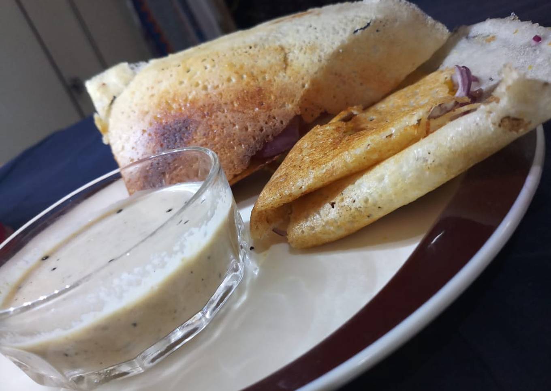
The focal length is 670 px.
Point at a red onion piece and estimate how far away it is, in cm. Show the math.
Pixel: (281, 140)
Edges: (259, 157), (300, 122)
Size in pixels = √((300 - 259)² + (157 - 122)²) = 54 px
Real size ≈ 2.1 cm
Depth = focal length · real size / size in pixels = 670 · 2.1 / 54 = 26.1 cm
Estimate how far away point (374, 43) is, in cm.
26.6
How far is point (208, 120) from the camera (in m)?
0.267
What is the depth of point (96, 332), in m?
0.192
